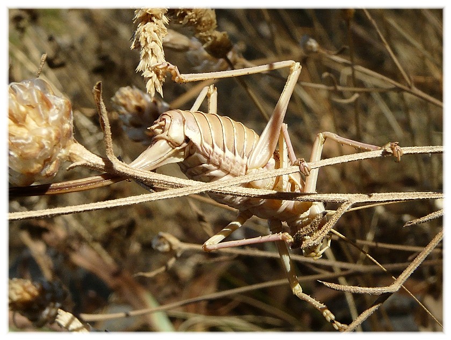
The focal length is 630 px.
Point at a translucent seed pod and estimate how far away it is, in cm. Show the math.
Position in the image: (37, 132)
Opposite edges: (35, 181), (39, 78)
Span in pixels = √((39 - 35)² + (181 - 78)²) = 103 px
True span ≈ 1.8 cm
Distance = focal length · true span / span in pixels = 630 · 1.8 / 103 = 11.0 cm
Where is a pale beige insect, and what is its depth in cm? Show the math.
Position in the image: (244, 157)
Opposite edges: (162, 65), (344, 329)
Span in pixels = √((344 - 162)² + (329 - 65)²) = 321 px
True span ≈ 7.0 cm
Distance = focal length · true span / span in pixels = 630 · 7.0 / 321 = 13.7 cm
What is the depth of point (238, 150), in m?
0.135
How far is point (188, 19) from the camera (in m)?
0.142
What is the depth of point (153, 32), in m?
0.113
